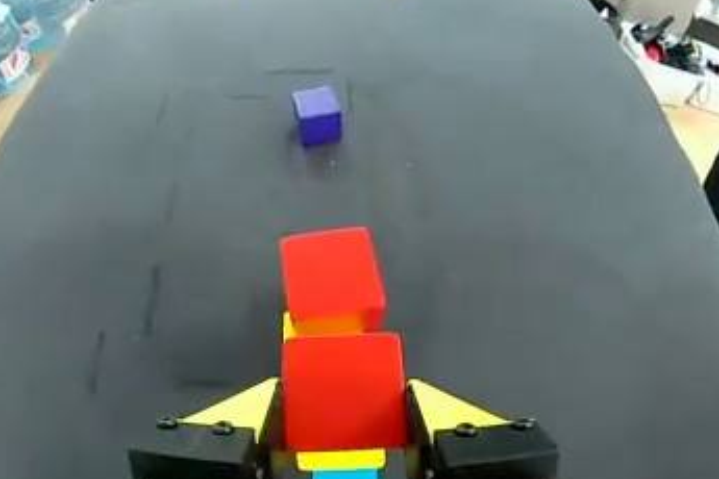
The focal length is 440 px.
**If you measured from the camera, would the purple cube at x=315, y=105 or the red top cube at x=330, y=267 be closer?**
red top cube

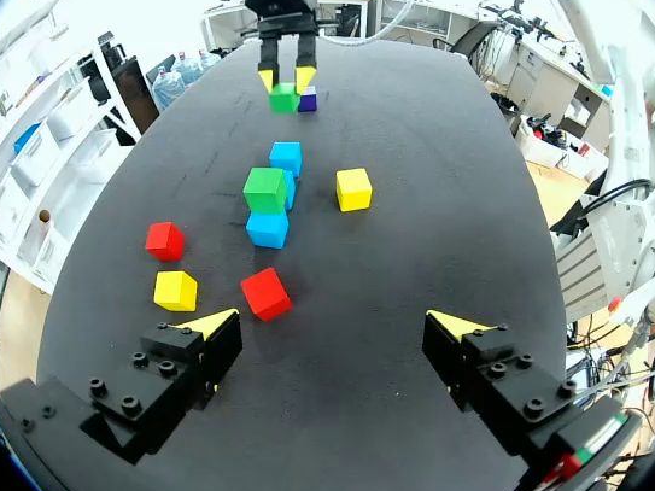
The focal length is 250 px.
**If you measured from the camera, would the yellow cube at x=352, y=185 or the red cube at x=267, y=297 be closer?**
red cube

